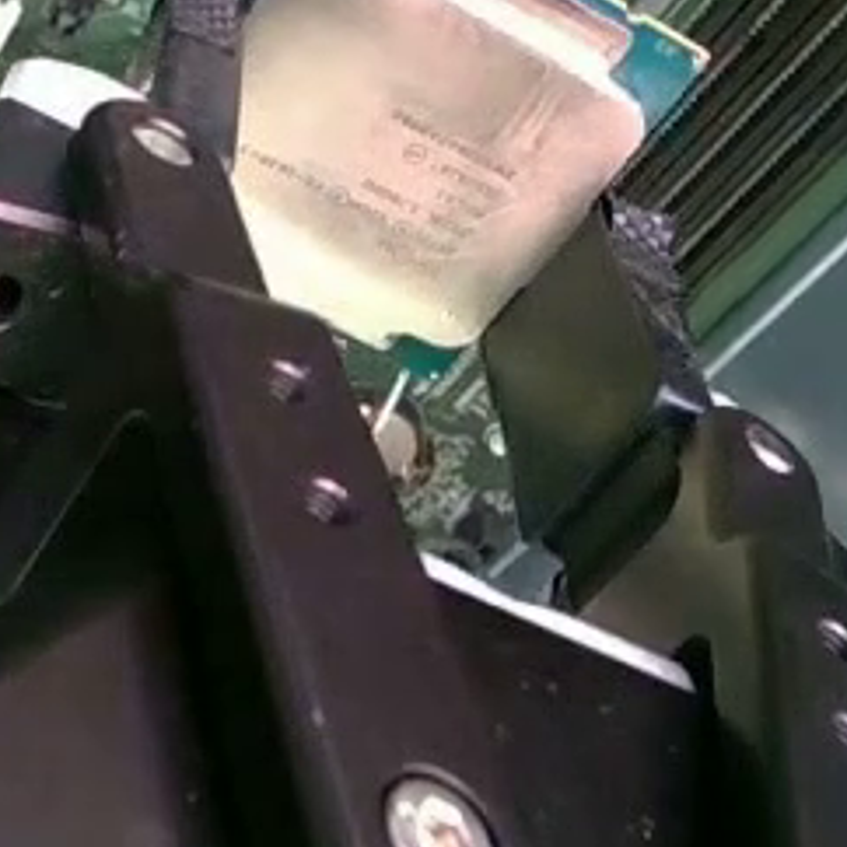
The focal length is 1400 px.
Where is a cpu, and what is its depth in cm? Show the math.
Location: (460, 99)
Endpoints: (242, 27), (575, 220)
Span in pixels = √((575 - 242)² + (220 - 27)²) = 385 px
Real span ≈ 4.2 cm
Depth = focal length · real span / span in pixels = 1400 · 4.2 / 385 = 15.3 cm
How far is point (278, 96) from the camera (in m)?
0.143
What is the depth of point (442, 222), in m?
0.151
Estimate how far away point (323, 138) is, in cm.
14.6
